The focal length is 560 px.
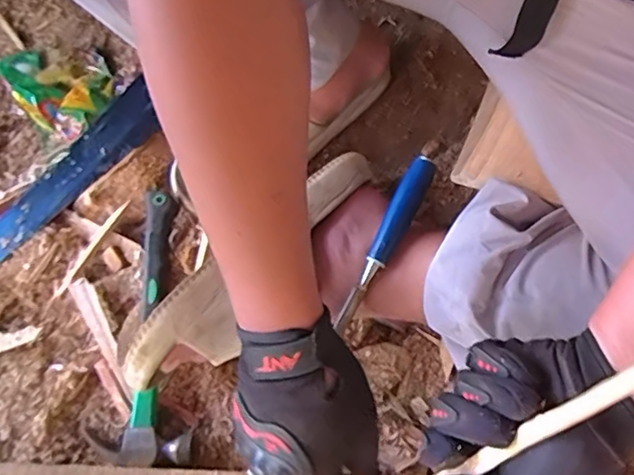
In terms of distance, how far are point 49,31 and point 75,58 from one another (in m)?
0.071

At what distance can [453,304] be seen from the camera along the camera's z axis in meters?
0.462

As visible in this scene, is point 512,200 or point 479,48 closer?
point 479,48

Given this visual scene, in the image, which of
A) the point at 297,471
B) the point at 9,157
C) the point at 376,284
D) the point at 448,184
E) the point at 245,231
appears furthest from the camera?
the point at 9,157

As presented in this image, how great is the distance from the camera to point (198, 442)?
53.7cm

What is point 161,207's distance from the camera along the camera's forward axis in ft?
1.965

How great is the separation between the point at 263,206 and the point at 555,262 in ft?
0.788

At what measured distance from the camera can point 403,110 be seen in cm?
65.6

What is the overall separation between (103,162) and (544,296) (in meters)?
0.495

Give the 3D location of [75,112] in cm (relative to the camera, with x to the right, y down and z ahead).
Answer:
(-28.0, -14.8, 68.7)

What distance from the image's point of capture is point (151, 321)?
1.531ft

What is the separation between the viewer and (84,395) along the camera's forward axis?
1.875ft

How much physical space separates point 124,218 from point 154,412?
0.691 ft

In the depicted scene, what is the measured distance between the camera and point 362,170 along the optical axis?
55.8 cm

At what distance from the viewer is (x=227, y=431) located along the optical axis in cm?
54.7

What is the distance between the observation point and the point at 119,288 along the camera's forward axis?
0.606 m

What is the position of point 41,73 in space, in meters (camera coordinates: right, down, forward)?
(-0.330, -0.200, 0.710)

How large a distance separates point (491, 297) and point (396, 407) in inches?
5.97

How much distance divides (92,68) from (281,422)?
53.9 centimetres

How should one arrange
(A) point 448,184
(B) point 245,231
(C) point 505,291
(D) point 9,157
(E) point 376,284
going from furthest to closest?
(D) point 9,157 → (A) point 448,184 → (E) point 376,284 → (C) point 505,291 → (B) point 245,231

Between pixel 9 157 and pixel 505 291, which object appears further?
pixel 9 157

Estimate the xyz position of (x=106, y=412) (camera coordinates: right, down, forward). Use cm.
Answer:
(-19.4, 16.3, 56.4)

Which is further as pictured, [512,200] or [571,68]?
[512,200]
